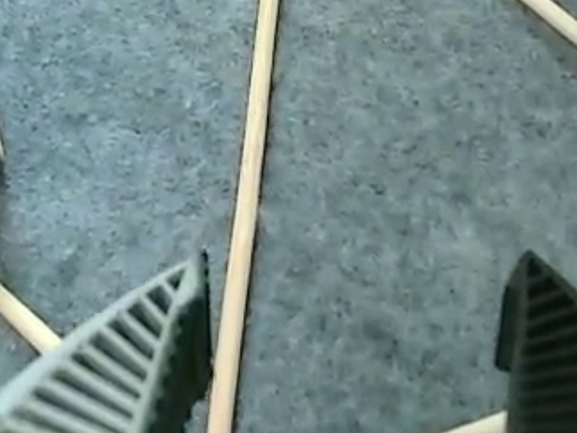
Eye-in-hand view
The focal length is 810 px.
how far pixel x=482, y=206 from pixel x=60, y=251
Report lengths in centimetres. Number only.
9.9
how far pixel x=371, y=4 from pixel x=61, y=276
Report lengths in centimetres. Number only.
10.2
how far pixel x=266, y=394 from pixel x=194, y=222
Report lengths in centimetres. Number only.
4.1
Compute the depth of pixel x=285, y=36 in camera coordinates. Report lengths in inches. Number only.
8.0
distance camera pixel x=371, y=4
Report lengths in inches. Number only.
8.2
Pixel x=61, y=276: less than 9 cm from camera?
No.
